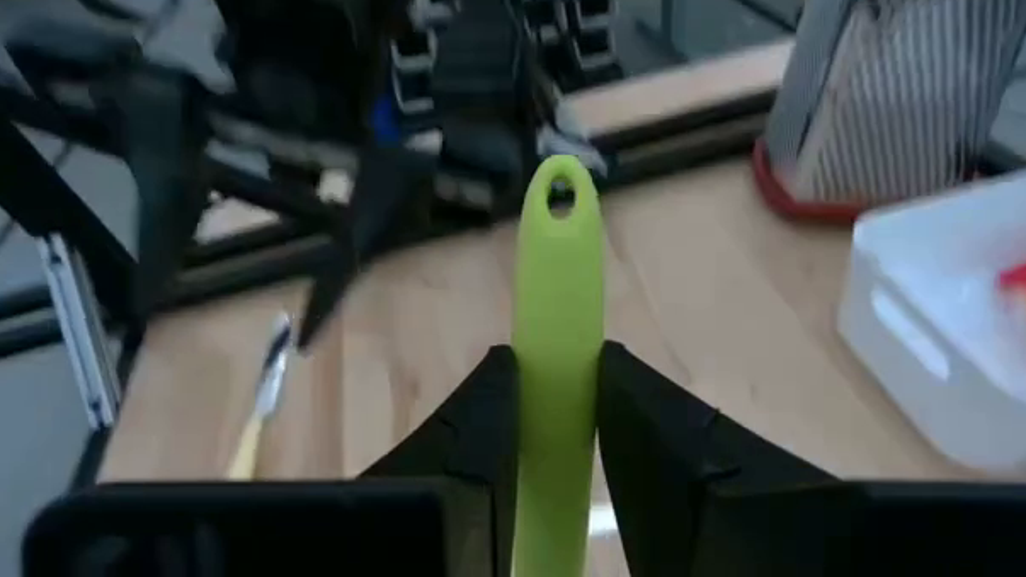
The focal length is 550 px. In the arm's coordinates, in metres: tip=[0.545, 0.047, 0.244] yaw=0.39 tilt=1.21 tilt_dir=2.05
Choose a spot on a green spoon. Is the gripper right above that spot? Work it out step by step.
Green spoon: at (558, 320)
Going straight down, the gripper lands at: (552, 369)
Offset right in the image ~ 0.004 m
Offset up in the image ~ -0.002 m
Image right, in the arm's axes = (cos(yaw), sin(yaw)) = (cos(0.39), sin(0.39)) = (0.925, 0.380)
Image up, in the arm's axes = (-sin(yaw), cos(yaw)) = (-0.380, 0.925)
Move = offset right * image right + offset up * image up = 0.004 * (0.925, 0.380) + (-0.002) * (-0.380, 0.925) = (0.004, 0.000) m
New position = tip + move = (0.545, 0.047) + (0.004, 0.000) = (0.549, 0.047) m
Length of the move = sqrt(0.004**2 + 0.000**2) = 0.004 m
Lined up (within 0.02 m)? 0.004 < 0.02, so yes
